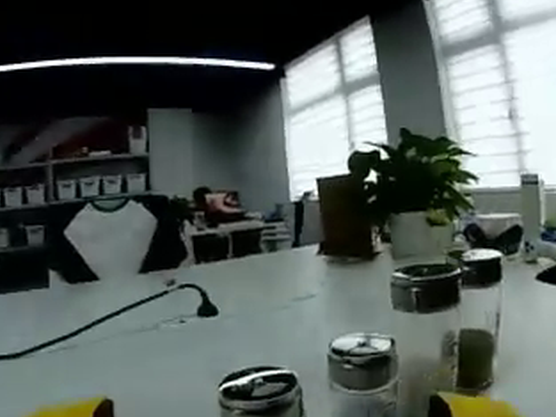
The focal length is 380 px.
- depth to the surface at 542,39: 1.79 meters.
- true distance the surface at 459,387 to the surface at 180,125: 5.39 meters.
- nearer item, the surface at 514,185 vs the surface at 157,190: The surface at 514,185.
